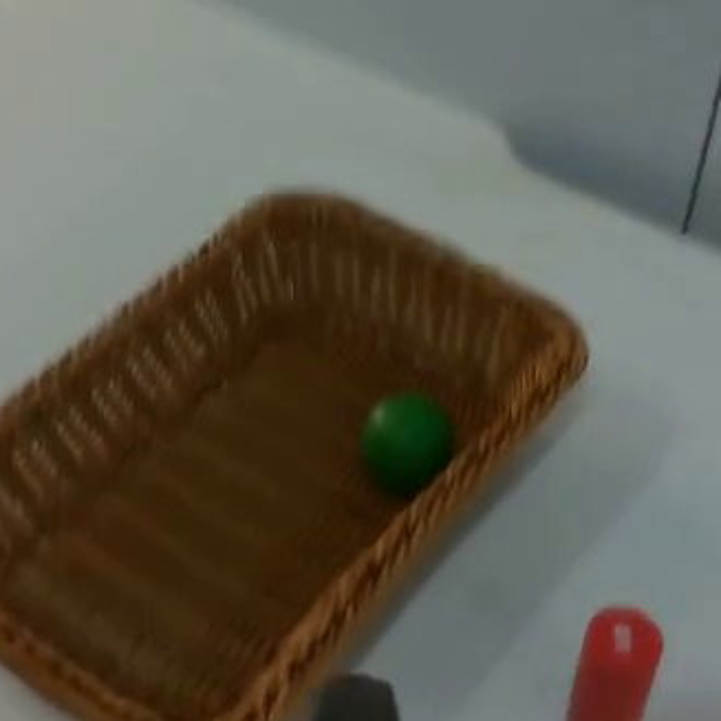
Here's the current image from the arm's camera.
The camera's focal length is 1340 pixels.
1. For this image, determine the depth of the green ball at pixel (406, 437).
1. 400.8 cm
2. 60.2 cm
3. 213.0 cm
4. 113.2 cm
2.
